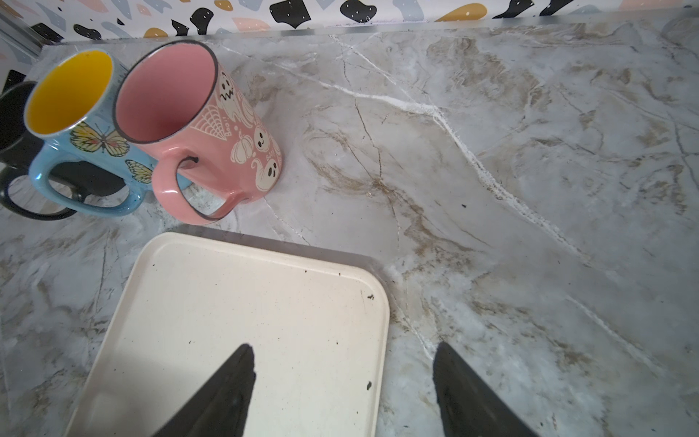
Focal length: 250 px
> Relative to the tray at x=209, y=296, is the black mug at x=81, y=176 on the left or the right in the image?
Left
> If someone slid the black mug at x=81, y=176 over to the tray at x=209, y=296, would it travel up or down in the frame?
Down
> Relative to the black mug at x=81, y=176, where is the pink mug at x=180, y=84 along the camera's left/right, up/down and forward/back axes? In centimetres, please.
Right by 15.9 centimeters / up by 6.4 centimeters / back by 6.9 centimeters
> Will moving the gripper forward by 20 centimeters undershoot the tray at x=209, y=296 at the fingertips? Reply YES or NO.
NO
